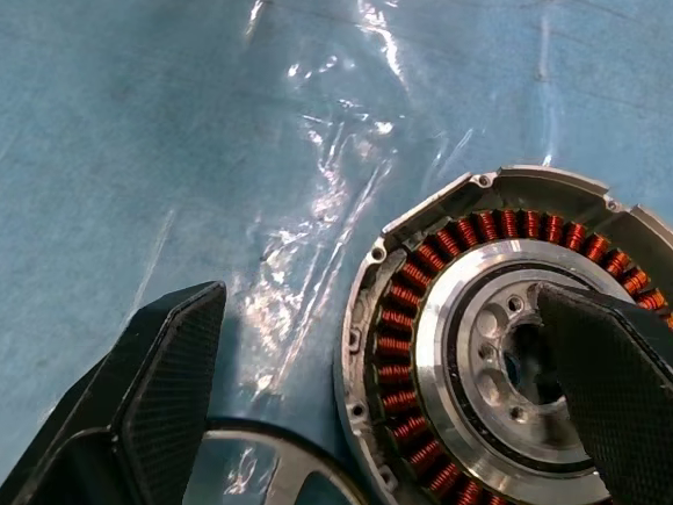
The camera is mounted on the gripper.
Operator: Depth of the spot at pixel (521,81) from the viewer?
Robot: The spot at pixel (521,81) sits about 174 mm away.
Operator: Checking: how far is the spot at pixel (137,56) from my camera right now?
Robot: About 151 mm from the camera.
Operator: Does the spot at pixel (13,231) fall at a range of less than 300 mm from the camera?
Robot: Yep
Operator: Which is further into the scene, the spot at pixel (362,67) or the spot at pixel (281,392)?
Robot: The spot at pixel (362,67) is further.
Operator: Tell me the distance from the viewpoint to the spot at pixel (154,319).
Robot: Close to 74 mm.
Operator: Let me know the depth of the spot at pixel (190,294).
Robot: That's 86 mm.
